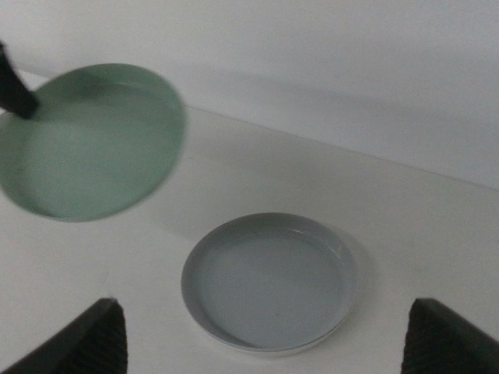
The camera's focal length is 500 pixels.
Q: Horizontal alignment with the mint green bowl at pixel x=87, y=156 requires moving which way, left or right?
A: Left
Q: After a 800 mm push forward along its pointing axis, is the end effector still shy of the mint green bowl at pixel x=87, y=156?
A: Nope
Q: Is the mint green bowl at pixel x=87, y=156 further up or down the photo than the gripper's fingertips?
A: Up
